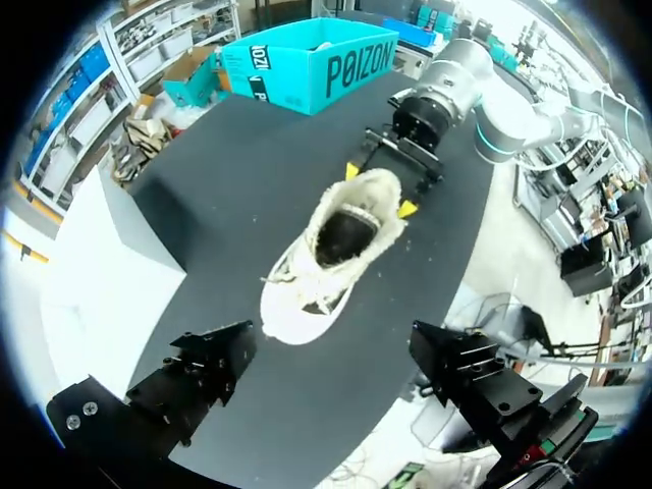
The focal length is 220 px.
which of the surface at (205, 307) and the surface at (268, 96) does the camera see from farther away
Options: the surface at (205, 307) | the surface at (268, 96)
the surface at (268, 96)
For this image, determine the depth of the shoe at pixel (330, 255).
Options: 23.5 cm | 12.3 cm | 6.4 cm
23.5 cm
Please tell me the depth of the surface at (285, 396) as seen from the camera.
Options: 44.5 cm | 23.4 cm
23.4 cm
